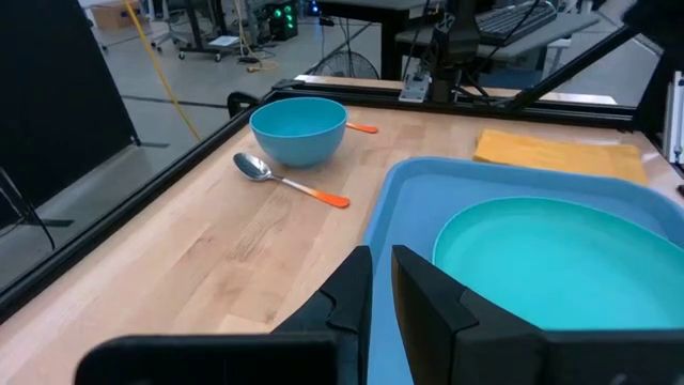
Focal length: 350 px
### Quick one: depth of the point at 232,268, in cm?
38.7 centimeters

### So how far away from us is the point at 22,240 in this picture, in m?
1.723 meters

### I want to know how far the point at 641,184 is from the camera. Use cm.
47.7 centimeters

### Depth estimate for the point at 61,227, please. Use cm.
181.0 centimeters

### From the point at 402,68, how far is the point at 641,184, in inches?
29.6 inches

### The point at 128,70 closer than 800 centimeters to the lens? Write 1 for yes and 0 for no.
1

